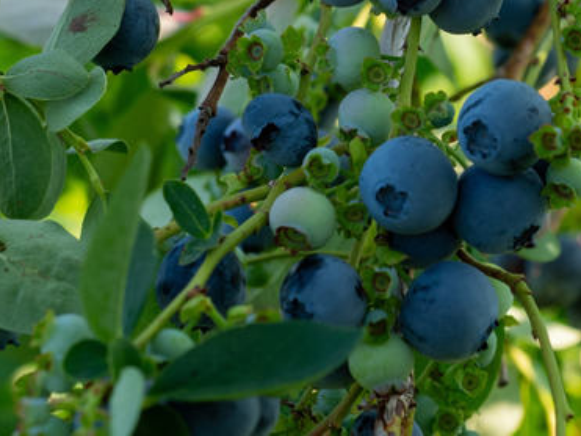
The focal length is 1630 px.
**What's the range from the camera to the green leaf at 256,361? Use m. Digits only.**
0.230

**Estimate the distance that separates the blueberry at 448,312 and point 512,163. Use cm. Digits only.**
2.6

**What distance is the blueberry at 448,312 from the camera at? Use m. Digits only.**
0.261

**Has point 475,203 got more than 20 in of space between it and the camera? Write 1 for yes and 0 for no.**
0

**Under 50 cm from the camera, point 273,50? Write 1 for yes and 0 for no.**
1

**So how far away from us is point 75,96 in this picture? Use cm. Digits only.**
29.2

